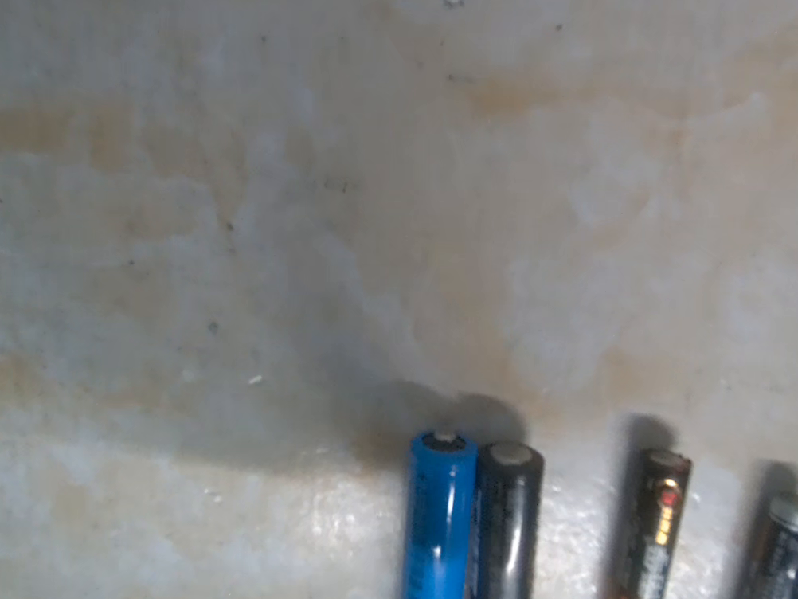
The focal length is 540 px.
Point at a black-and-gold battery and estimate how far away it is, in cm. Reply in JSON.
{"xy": [511, 467], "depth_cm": 10.7}
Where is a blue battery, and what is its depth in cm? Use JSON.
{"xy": [442, 477], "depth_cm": 10.5}
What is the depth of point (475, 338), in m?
0.11
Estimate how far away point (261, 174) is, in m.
0.11
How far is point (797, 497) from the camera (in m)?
0.11
